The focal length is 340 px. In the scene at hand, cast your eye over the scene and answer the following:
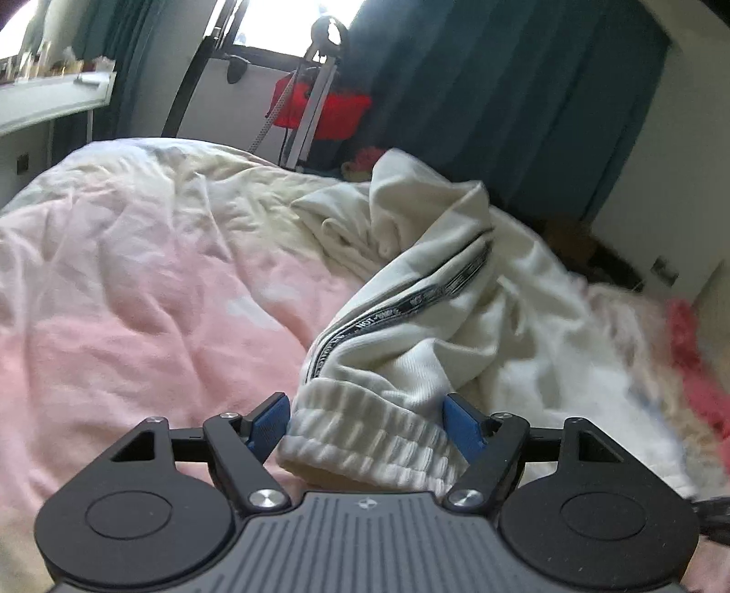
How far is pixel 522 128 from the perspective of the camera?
138.5 centimetres

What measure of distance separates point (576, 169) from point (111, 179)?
78.45 inches

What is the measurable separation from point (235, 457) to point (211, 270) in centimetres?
24.3

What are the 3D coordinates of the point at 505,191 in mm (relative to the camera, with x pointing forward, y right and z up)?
(1565, 703, 638)

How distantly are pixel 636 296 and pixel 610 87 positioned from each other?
139.1 centimetres

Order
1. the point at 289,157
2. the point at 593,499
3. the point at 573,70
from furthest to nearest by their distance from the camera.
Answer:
the point at 573,70 > the point at 289,157 > the point at 593,499

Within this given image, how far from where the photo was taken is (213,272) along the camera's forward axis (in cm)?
27.9

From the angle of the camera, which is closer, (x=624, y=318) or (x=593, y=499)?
(x=593, y=499)

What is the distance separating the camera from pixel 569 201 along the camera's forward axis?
159.6 cm

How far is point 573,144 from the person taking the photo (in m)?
1.42

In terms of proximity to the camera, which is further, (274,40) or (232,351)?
(274,40)

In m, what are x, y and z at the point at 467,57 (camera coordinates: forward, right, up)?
(1.194, 0.459, 1.203)

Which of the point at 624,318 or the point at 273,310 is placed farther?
the point at 624,318

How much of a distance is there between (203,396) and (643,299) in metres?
1.15

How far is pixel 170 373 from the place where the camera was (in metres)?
0.18

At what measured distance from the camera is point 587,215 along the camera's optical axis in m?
1.64

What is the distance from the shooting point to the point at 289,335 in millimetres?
257

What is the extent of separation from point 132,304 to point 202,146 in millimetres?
368

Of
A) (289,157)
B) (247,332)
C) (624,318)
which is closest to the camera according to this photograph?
(247,332)

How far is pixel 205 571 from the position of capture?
38 millimetres

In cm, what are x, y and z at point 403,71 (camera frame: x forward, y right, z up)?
(124.0, 15.7, 110.3)

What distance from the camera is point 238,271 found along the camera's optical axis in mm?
298

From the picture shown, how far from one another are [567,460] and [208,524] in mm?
80
